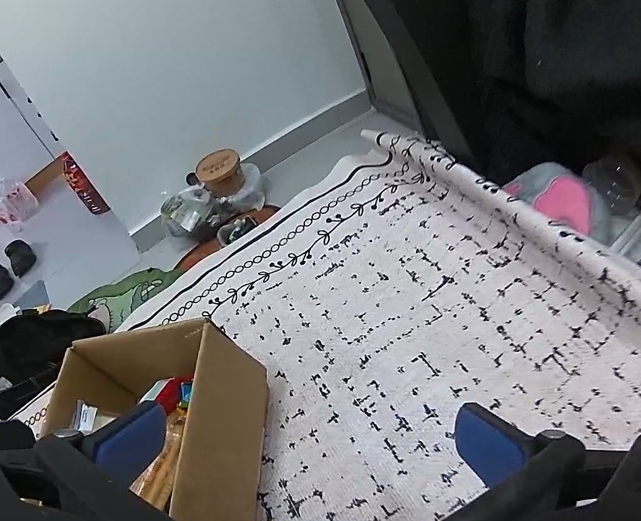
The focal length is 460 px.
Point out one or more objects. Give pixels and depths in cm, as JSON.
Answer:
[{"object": "black garment", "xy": [607, 38], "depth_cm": 25.2}, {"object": "box", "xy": [227, 418], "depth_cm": 28.4}]

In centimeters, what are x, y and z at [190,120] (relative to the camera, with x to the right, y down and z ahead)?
(-38.1, -41.7, 130.1)

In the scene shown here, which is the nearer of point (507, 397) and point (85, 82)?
point (507, 397)

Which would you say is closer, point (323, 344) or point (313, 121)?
point (323, 344)

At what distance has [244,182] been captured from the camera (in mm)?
1319

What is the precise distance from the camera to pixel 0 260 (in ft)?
5.991

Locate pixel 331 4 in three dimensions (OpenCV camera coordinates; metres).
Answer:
(0.037, -0.787, 1.279)

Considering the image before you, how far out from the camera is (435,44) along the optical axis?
1.134 ft

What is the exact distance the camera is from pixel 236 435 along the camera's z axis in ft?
0.940

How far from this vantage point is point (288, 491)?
30.2 cm

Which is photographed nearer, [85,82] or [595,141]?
[595,141]

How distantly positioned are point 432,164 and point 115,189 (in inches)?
45.37

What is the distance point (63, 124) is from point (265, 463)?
3.875 ft

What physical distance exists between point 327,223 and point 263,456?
233 mm

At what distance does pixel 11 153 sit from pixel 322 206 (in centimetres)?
231.2

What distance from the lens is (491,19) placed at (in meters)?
0.322

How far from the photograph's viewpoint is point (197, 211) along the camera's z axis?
124.7cm

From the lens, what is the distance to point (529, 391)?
11.30 inches
